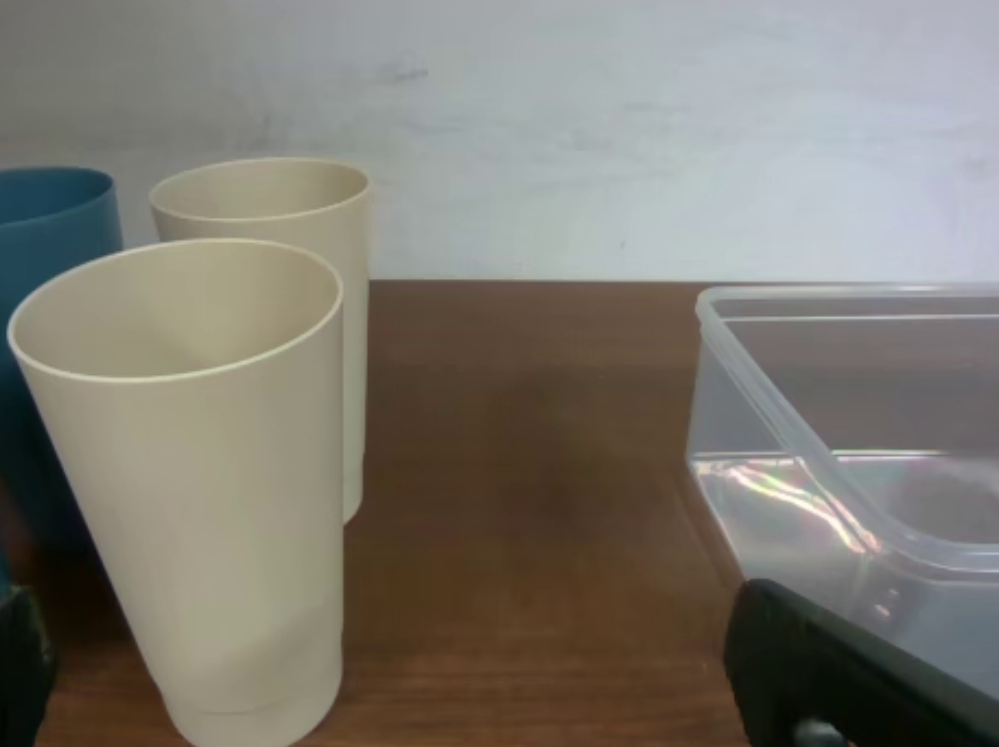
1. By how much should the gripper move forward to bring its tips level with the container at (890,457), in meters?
Roughly 0.265 m.
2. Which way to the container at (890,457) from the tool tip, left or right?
Right.
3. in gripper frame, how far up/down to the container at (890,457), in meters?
Down 0.146 m.
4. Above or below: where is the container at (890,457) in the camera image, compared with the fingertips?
Above.
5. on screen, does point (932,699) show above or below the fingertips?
Below.
